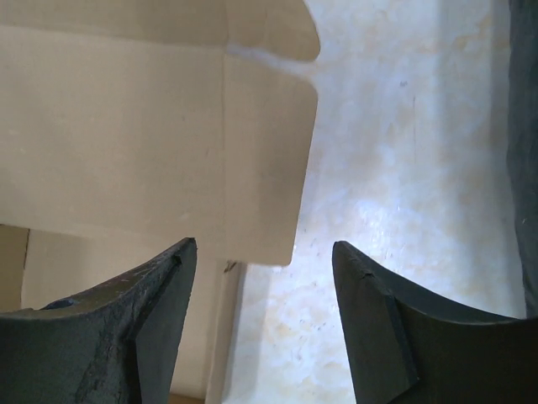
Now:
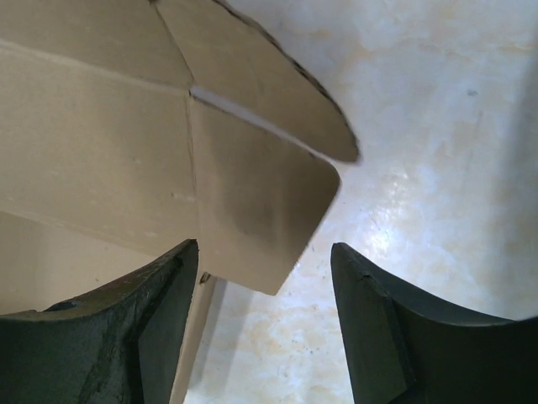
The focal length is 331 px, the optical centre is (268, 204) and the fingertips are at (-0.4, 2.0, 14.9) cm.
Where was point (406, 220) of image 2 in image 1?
[376, 191]
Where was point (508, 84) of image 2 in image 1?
[427, 74]
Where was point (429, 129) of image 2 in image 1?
[379, 115]
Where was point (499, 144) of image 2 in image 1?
[433, 118]
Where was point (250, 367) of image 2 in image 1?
[265, 356]
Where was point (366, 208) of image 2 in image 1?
[343, 186]
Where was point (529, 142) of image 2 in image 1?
[454, 114]
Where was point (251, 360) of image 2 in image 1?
[266, 348]
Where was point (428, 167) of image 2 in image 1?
[384, 145]
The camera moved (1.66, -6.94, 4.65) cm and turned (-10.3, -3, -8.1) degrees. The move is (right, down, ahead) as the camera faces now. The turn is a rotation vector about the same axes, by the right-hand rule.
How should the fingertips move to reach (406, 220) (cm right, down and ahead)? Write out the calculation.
Match in image 1: (376, 191)
Lens distortion: small
Corrected for the turn = (376, 191) rotated by (10.3, 3, 8.1) degrees = (403, 147)
Parallax in y = 147 - 220 = -73 px
Pixels from centre = 147 - 204 = -57 px
Depth = (focal length * move down - pixels from centre * move ahead) / parallax = (331 * (-6.94) - (-57) * 4.65) / (-73) = (-2297.14 - (-265.05)) / (-73) = -2032.09 / (-73) = 27.8 cm
Right of the camera = (x - centre x) * depth / focal length = (406 - 268) * 27.8 / 331 = 11.6 cm
Down from the camera = (y - centre y) * depth / focal length = (220 - 204) * 27.8 / 331 = 1.3 cm
From the fingertips = (right, down, depth) - fingertips = (11.6, 1.3, 27.8) - (-0.4, 2.0, 14.9) = (12.0, -0.7, 12.9) cm
Between the fingers? no
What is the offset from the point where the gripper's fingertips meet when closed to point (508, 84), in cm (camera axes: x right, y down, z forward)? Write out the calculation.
Match in image 1: (427, 74)
Lens distortion: small
Corrected for the turn = (427, 74) rotated by (10.3, 3, 8.1) degrees = (488, 23)
Parallax in y = 23 - 84 = -61 px
Pixels from centre = 23 - 204 = -181 px
Depth = (focal length * move down - pixels from centre * move ahead) / parallax = (331 * (-6.94) - (-181) * 4.65) / (-61) = (-2297.14 - (-841.65)) / (-61) = -1455.49 / (-61) = 23.9 cm
Right of the camera ≈ 17.6 cm
Down from the camera ≈ -8.8 cm
From the fingertips = (right, down, depth) - fingertips = (17.6, -8.8, 23.9) - (-0.4, 2.0, 14.9) = (18.0, -10.8, 9.0) cm
Between the fingers? no
